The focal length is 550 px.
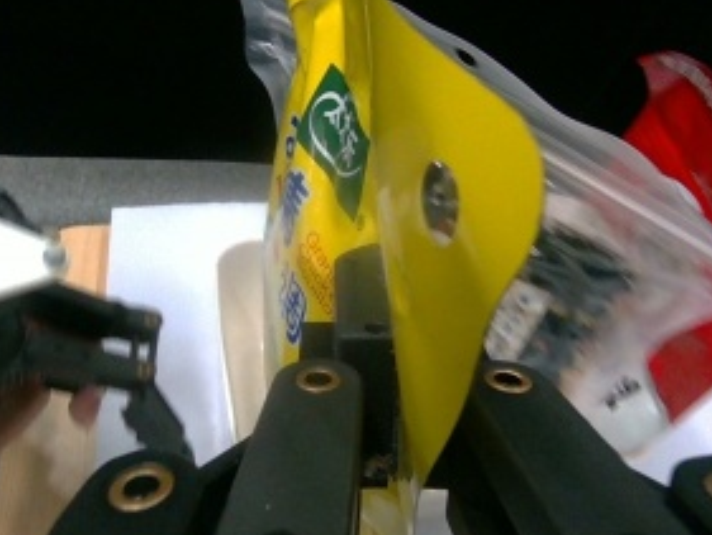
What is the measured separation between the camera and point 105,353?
0.694 ft

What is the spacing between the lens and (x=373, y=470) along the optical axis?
85 millimetres

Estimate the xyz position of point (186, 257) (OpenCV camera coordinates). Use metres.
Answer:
(-0.131, -0.008, 0.419)

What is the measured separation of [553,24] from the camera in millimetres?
1245

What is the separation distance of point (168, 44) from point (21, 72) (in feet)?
1.06

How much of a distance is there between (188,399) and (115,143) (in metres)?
1.18

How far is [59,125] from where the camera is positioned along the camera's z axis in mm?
1260

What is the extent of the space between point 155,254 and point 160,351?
0.09 meters

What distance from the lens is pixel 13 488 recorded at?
29.2 cm

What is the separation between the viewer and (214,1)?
3.620 ft

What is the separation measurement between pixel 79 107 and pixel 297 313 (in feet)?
4.34

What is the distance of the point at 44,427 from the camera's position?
12.53 inches

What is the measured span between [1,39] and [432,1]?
2.933 ft

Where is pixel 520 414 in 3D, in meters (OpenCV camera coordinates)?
(0.020, 0.018, 0.067)

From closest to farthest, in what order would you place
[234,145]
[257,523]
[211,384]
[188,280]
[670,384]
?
[257,523] → [670,384] → [211,384] → [188,280] → [234,145]

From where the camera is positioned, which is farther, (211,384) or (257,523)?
(211,384)

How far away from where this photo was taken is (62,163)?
1509 millimetres

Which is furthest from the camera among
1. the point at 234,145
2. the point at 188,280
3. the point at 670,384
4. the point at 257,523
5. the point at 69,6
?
the point at 234,145

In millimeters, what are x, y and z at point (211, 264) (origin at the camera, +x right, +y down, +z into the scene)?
(-111, -2, 417)

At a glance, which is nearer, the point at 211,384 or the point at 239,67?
the point at 211,384

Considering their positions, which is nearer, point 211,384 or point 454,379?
point 454,379

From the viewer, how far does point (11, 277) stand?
15.8 centimetres

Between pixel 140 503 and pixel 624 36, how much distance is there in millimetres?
1500
